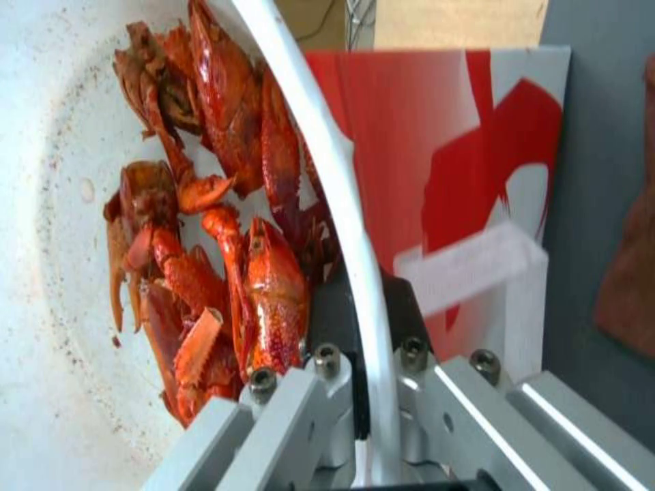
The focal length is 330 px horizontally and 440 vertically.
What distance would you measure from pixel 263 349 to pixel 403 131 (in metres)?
0.125

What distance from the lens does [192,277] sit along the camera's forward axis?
0.508 feet

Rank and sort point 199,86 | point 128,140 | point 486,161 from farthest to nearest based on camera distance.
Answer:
point 486,161, point 128,140, point 199,86

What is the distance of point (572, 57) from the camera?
12.50 inches

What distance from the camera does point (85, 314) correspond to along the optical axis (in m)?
0.195

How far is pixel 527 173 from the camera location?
28.2cm

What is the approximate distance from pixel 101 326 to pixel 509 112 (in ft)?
0.993

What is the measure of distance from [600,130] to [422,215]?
0.223 m

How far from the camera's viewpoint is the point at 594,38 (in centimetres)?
30.2

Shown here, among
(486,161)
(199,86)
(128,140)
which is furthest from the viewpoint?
(486,161)

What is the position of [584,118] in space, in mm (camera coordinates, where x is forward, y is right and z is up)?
(317, 244, 90)

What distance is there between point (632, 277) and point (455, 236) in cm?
18.8

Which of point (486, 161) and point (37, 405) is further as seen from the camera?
point (486, 161)

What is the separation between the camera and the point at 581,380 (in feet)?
1.154

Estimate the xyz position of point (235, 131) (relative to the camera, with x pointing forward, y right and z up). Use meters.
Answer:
(0.139, -0.038, 0.036)

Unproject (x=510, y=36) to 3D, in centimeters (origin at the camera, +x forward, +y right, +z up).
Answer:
(36.2, 19.8, 17.1)

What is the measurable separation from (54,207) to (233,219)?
113mm

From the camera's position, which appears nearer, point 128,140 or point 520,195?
point 128,140

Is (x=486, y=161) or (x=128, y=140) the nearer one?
(x=128, y=140)

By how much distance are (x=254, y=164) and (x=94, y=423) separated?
16.0 centimetres

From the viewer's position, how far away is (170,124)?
158 mm

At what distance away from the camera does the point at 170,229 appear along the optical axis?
0.163 meters

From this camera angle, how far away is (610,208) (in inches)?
12.21
